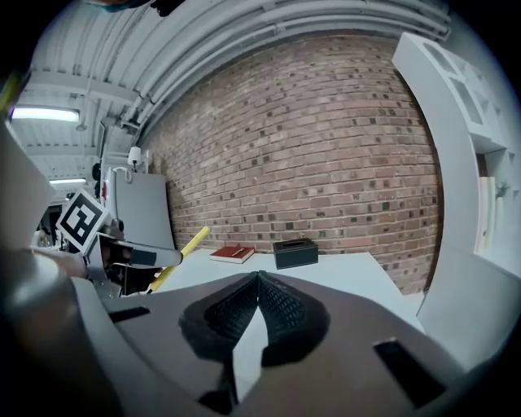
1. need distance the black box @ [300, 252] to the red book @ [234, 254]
approximately 391 mm
